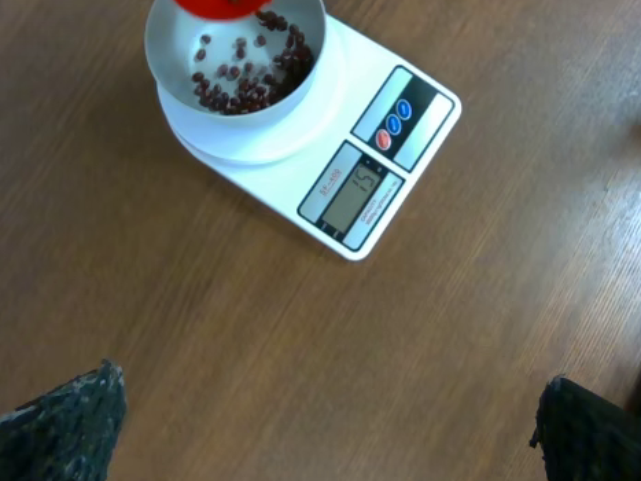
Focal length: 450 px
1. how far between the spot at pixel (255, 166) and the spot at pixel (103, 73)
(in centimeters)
17.4cm
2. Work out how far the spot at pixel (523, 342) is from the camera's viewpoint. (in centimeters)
32.4cm
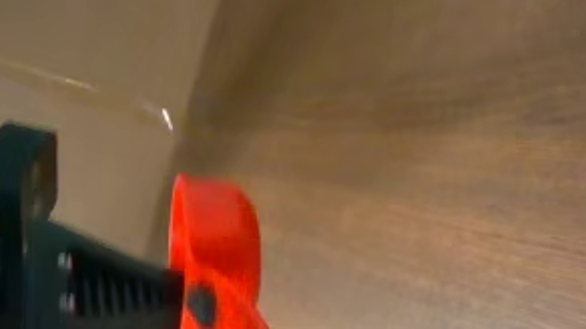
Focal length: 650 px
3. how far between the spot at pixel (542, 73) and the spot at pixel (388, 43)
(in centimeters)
16.5cm
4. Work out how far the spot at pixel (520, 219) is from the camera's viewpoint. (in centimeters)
34.0cm
